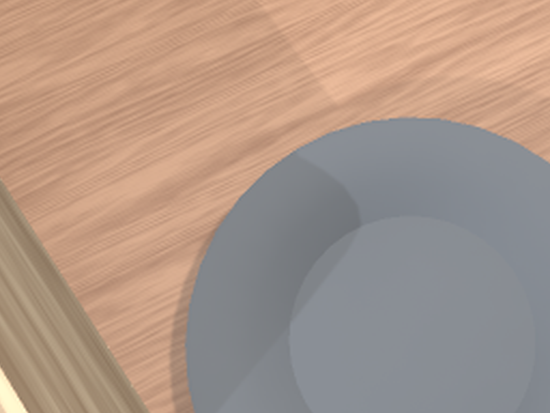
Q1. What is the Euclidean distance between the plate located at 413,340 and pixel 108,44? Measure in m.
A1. about 0.181m

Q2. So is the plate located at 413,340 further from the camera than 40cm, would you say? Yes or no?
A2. no

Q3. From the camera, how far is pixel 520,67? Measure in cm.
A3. about 27.5cm

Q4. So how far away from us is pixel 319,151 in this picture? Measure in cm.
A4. about 26.1cm

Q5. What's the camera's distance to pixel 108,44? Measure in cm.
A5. about 30.1cm

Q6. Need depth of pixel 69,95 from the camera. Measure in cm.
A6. about 29.8cm

